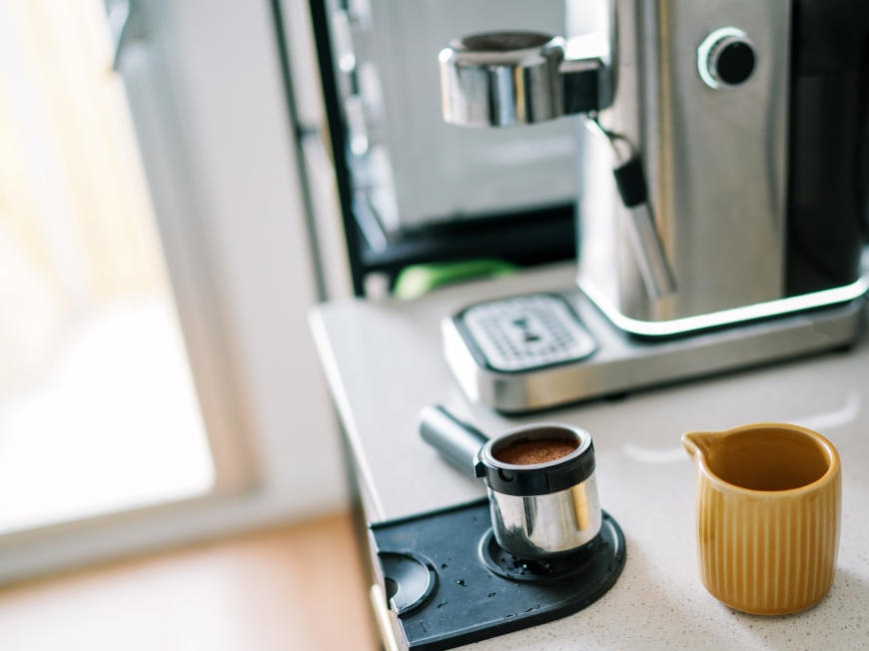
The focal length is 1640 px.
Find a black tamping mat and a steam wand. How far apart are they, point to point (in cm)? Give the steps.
Black tamping mat: pixel (482, 578), depth ≈ 99.5 cm
Steam wand: pixel (637, 211), depth ≈ 113.9 cm
Difference in the image plane ≈ 25.7 cm
Depth difference = 113.9 − 99.5 = 14.4 cm
Distance = √(difference in the image plane² + depth difference²) = √(25.7² + 14.4²) = 29.5 cm
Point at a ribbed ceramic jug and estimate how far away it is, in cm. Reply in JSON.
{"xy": [767, 516], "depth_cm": 92.7}
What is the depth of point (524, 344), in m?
1.19
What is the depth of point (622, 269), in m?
1.19
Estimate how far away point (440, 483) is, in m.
1.09
